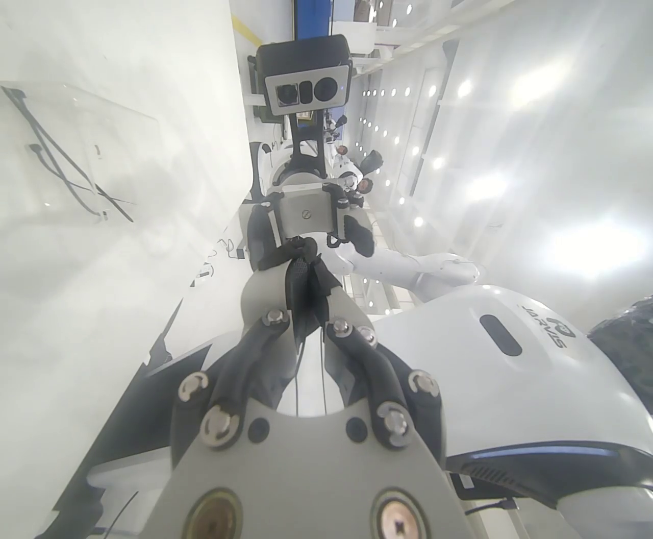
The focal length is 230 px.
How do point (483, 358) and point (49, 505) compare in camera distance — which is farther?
point (483, 358)

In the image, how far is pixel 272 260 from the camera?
0.409ft

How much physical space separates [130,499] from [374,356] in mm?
1013

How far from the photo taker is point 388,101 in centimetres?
597.7

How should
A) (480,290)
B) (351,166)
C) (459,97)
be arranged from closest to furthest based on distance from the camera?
(480,290)
(351,166)
(459,97)

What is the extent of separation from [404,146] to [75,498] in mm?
7175

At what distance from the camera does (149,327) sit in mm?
284

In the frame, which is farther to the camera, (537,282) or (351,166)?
(537,282)

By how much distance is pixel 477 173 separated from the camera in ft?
14.185

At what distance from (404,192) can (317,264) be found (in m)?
6.756

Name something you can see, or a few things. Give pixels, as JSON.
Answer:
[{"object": "thin black zip tie", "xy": [322, 360]}, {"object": "clear tray", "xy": [128, 127]}]

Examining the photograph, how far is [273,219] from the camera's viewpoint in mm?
184

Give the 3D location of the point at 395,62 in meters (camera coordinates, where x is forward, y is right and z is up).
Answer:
(5.703, 2.030, 5.153)

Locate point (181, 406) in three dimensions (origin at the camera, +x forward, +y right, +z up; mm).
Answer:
(63, -37, -38)

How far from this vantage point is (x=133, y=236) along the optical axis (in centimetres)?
25.9

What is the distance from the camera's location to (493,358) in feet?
1.036

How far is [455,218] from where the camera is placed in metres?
4.795

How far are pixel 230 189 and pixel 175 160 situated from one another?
0.678 ft
